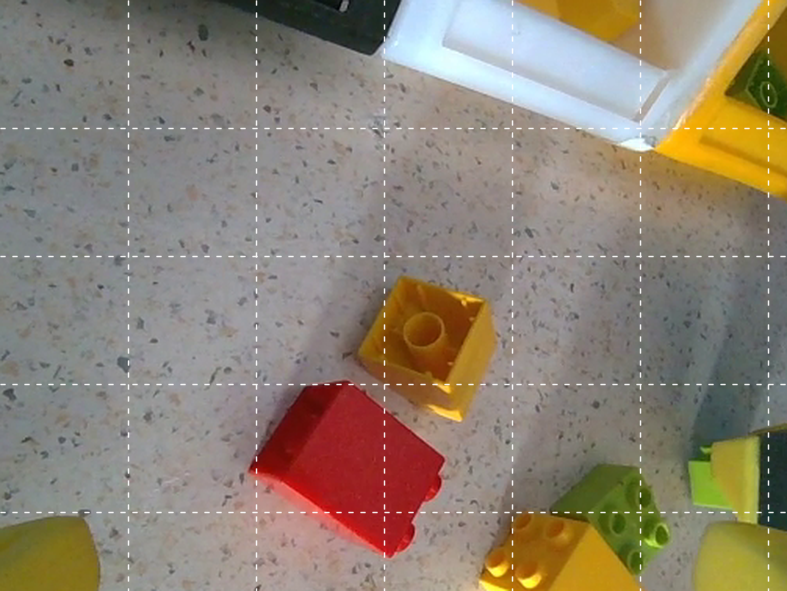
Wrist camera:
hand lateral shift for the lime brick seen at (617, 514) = right by 8.0 cm
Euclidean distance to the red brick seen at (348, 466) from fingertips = 6.7 cm
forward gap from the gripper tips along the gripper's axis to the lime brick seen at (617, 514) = 9.6 cm
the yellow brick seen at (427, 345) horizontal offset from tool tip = right by 1.1 cm
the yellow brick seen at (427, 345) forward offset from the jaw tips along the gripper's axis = 10.4 cm
